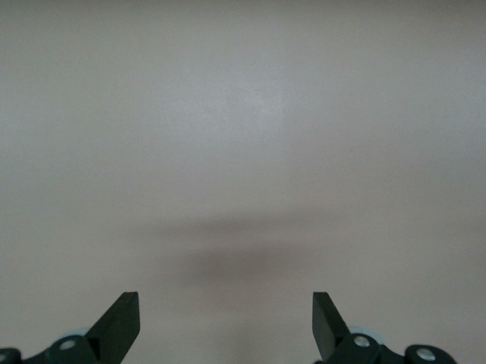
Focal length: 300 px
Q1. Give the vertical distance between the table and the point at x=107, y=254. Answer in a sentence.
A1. Its height is 0 millimeters.

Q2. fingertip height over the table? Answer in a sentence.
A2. I'd estimate 420 millimeters.

